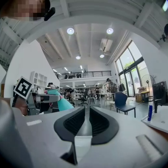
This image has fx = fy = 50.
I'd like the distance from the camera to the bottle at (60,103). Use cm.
22.0 centimeters.
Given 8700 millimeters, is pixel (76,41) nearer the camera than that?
Yes.
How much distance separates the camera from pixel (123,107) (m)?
0.886 meters.
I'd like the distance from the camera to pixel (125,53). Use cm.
300.2 centimeters.
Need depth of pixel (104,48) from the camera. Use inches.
138.2 inches.
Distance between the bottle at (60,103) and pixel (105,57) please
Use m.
6.900 meters.
